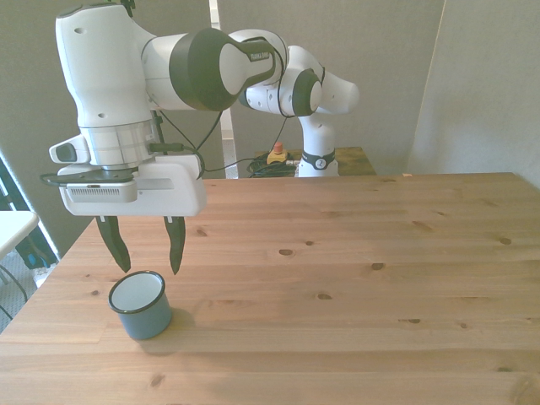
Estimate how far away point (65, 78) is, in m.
0.37
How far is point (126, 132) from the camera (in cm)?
38.5
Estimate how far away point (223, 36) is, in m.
0.40
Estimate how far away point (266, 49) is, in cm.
52.9
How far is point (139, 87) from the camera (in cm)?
39.2
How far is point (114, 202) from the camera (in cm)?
43.8
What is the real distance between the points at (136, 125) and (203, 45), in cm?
12.3
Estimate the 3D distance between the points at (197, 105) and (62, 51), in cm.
15.1
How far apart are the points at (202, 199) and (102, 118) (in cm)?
15.1
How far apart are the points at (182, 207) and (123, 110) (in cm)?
13.4
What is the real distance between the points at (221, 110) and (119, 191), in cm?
17.2
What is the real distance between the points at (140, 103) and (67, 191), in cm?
16.5
